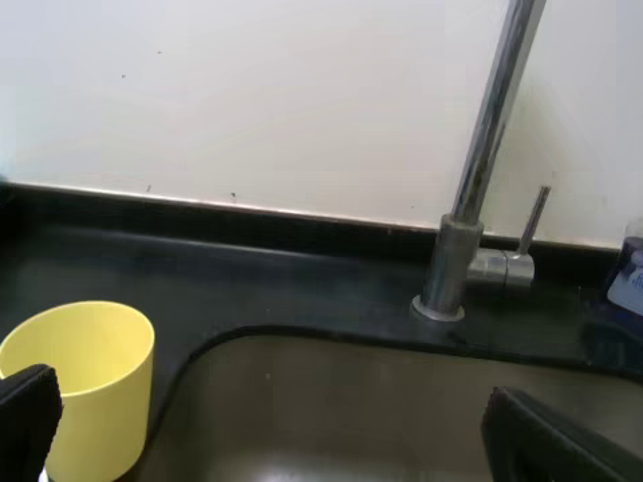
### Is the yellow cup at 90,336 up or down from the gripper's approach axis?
Down.

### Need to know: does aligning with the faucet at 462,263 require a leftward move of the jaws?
No.

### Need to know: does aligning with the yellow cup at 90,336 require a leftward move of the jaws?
Yes.

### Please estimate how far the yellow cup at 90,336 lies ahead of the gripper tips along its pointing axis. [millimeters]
130 millimeters.

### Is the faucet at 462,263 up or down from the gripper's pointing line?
Down.

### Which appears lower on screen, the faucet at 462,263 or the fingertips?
The fingertips.

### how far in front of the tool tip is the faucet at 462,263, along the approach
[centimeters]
27.1 centimeters.

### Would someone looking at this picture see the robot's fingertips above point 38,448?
Yes.

